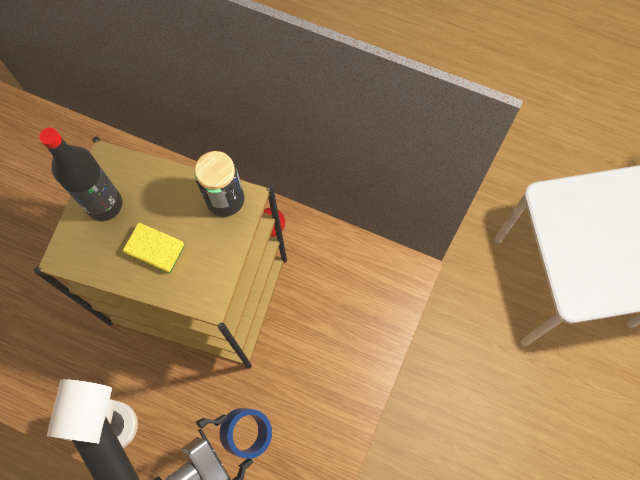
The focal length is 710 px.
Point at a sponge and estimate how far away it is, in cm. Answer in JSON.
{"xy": [154, 247], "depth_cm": 139.0}
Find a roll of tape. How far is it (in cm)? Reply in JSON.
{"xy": [261, 438], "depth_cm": 149.3}
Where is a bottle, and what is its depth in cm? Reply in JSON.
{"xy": [82, 177], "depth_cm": 125.7}
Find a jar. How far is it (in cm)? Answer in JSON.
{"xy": [219, 183], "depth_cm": 129.4}
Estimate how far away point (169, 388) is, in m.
1.820
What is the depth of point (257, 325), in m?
1.852
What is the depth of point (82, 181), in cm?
126.2
